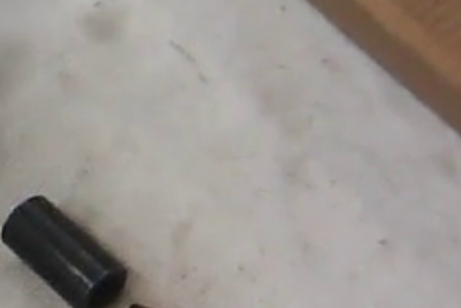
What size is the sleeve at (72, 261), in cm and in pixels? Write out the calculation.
True span ≈ 3.7 cm
Opposite edges: (14, 207), (113, 300)
Apparent span = √((113 - 14)² + (300 - 207)²) = 136 px
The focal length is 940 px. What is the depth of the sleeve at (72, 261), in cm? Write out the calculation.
Depth = focal length · true span / apparent span = 940 · 3.7 / 136 = 25.6 cm
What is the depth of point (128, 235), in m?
0.263
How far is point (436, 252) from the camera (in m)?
0.237
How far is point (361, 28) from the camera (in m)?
0.237
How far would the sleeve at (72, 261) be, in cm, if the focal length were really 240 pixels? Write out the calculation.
Depth = focal length · true span / apparent span = 240 · 3.7 / 136 = 6.5 cm
